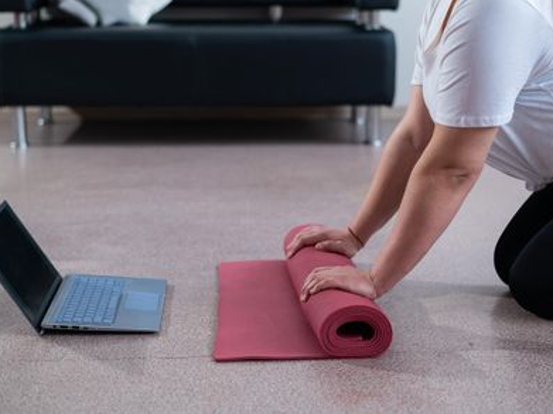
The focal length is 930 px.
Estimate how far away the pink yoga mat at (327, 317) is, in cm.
171.4
